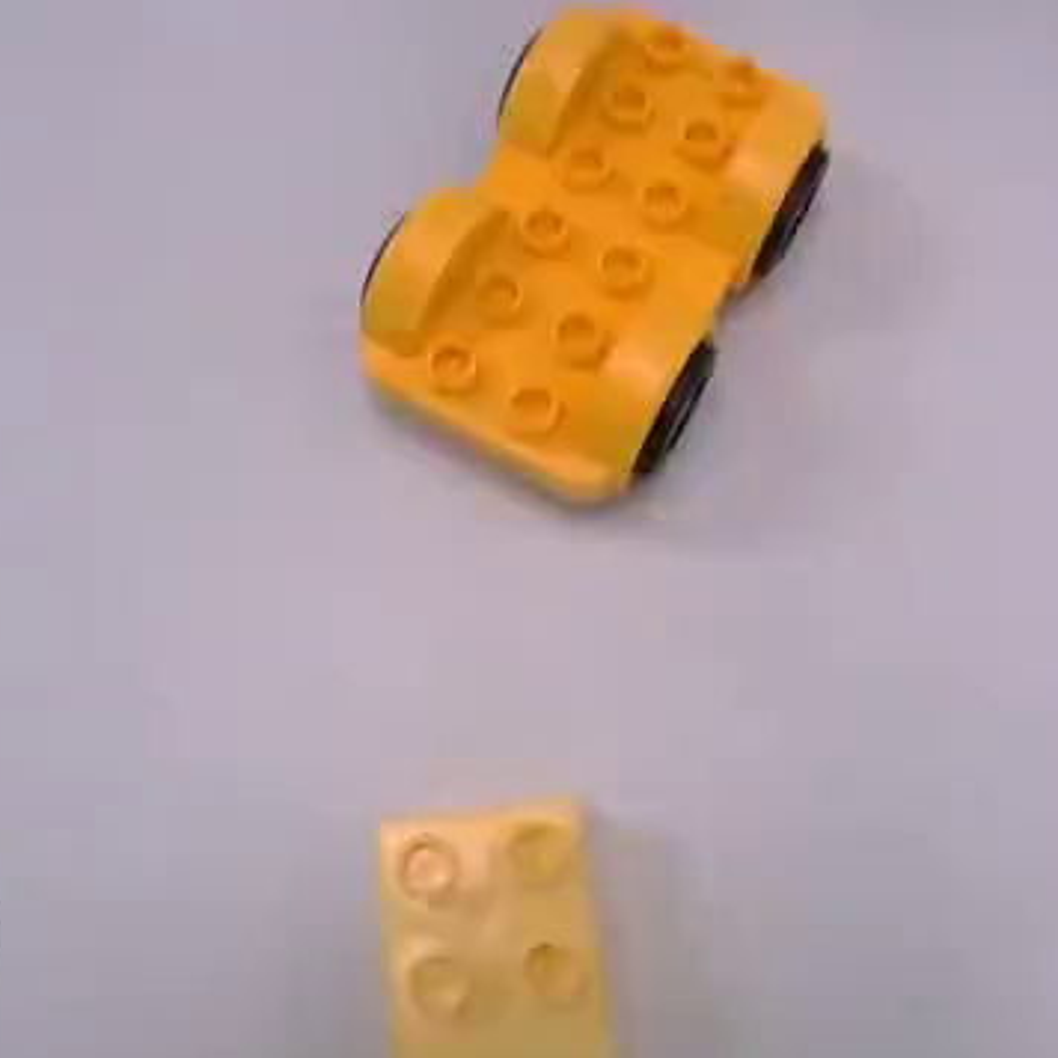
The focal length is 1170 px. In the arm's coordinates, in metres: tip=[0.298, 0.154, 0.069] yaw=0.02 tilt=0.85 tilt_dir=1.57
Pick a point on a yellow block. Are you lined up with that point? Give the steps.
Yellow block: pixel (500, 976)
Spot straight below the gripper: (524, 893)
Error right in the image ~ -0.003 m
Error up in the image ~ -0.011 m
Image right, in the arm's axes = (cos(yaw), sin(yaw)) = (cos(0.02), sin(0.02)) = (1.000, 0.020)
Image up, in the arm's axes = (-sin(yaw), cos(yaw)) = (-0.020, 1.000)
Move = error right * image right + error up * image up = -0.003 * (1.000, 0.020) + (-0.011) * (-0.020, 1.000) = (-0.003, -0.011) m
Goal = tip + move = (0.298, 0.154) + (-0.003, -0.011) = (0.295, 0.143) m
Distance to move = sqrt((-0.003)**2 + (-0.011)**2) = 0.011 m
Lined up (within 0.02 m)? 0.011 < 0.02, so yes
